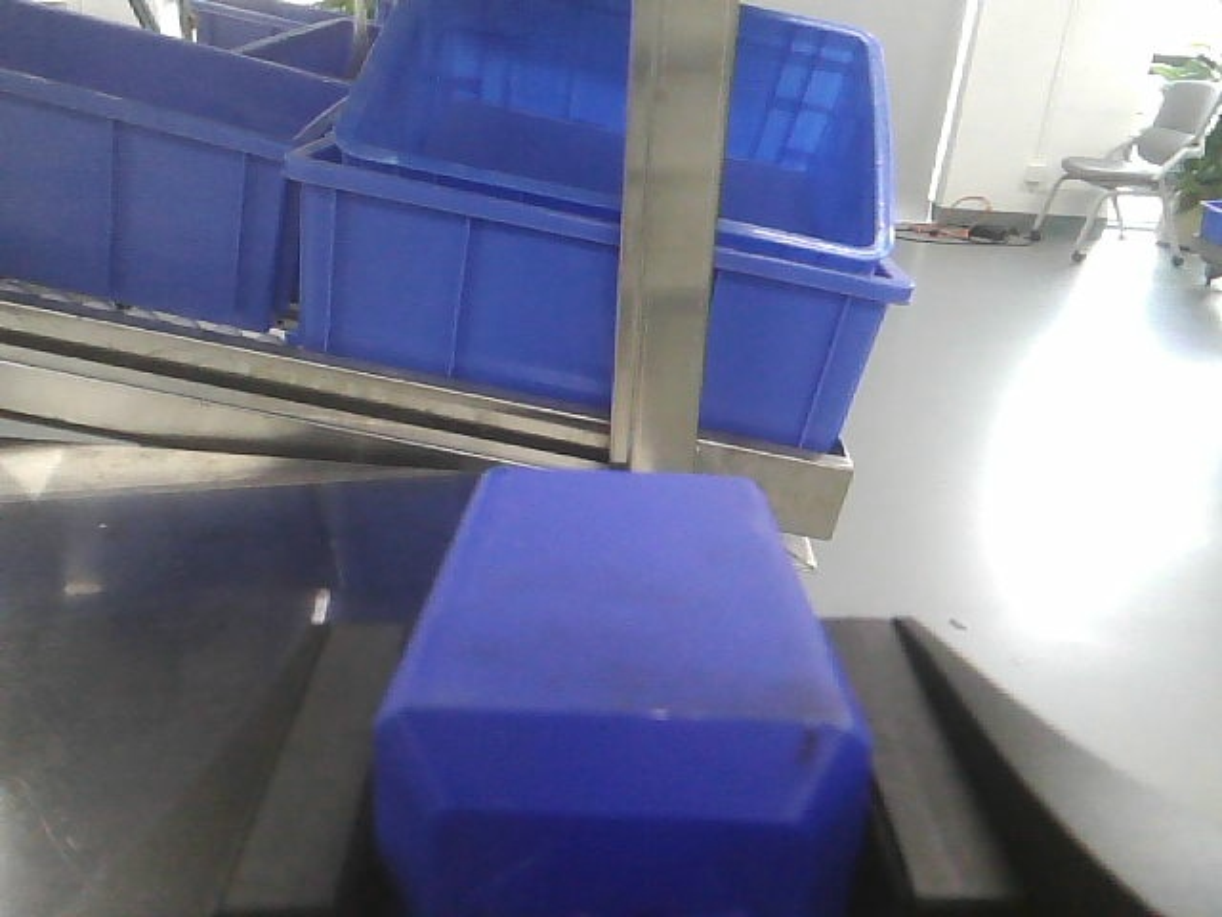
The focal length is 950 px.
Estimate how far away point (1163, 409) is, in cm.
257.8
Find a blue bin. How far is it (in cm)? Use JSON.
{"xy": [621, 726], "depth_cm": 7.6}
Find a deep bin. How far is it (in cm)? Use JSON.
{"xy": [430, 277], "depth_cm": 70.8}
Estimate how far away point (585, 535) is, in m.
0.104
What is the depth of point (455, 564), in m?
0.098
